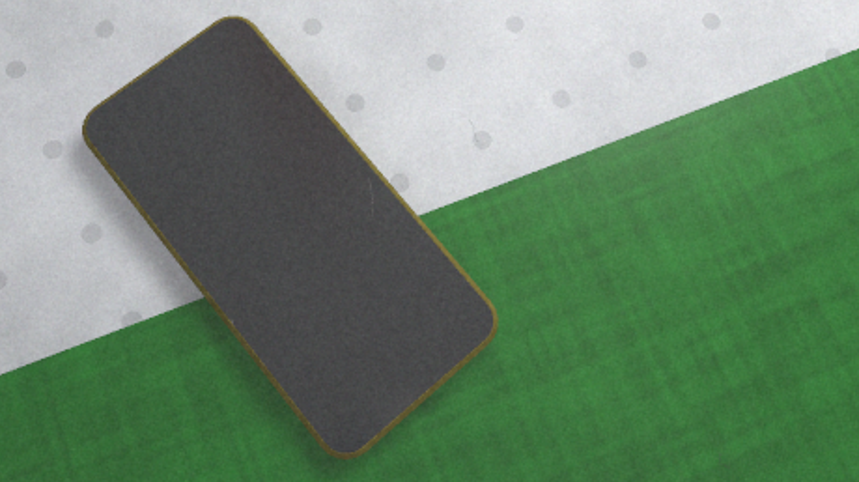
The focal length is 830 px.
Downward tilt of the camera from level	79 degrees
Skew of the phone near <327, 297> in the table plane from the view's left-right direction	50 degrees
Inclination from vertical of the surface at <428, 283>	90 degrees
